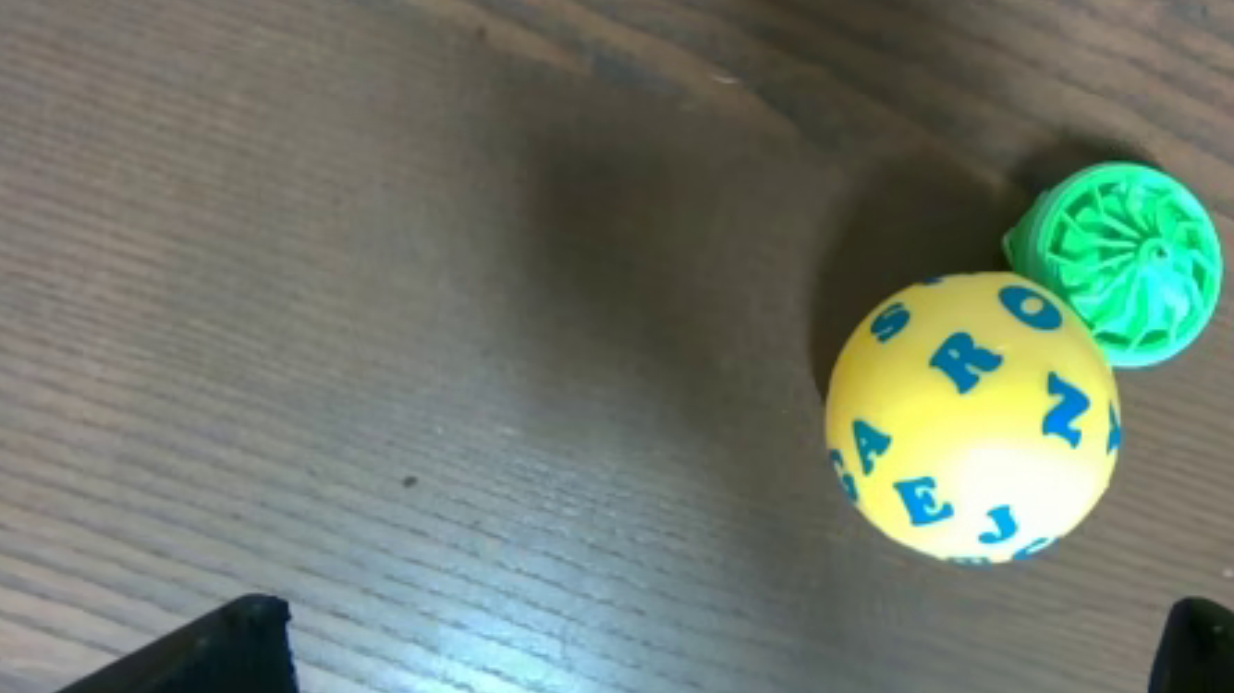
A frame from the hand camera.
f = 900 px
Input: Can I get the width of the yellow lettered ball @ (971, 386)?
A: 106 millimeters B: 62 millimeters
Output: B
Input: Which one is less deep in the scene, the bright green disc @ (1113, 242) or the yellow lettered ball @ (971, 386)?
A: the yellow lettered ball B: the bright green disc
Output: A
